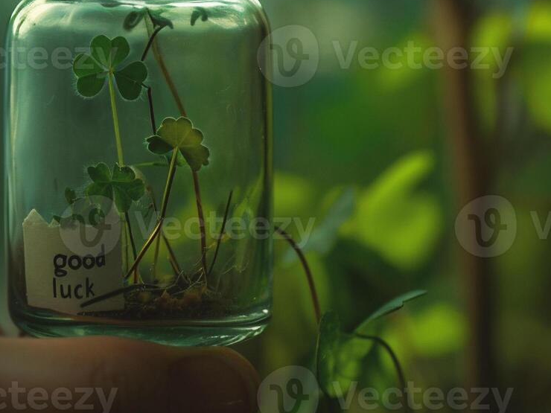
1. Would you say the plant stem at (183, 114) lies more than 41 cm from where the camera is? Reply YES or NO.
NO.
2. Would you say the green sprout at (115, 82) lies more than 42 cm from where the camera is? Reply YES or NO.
NO.
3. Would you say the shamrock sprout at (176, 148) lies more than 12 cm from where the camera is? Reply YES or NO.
YES.
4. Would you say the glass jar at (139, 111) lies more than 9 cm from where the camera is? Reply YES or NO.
YES.
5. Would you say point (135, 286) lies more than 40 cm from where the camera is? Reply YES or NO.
NO.
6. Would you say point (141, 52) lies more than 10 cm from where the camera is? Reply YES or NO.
YES.
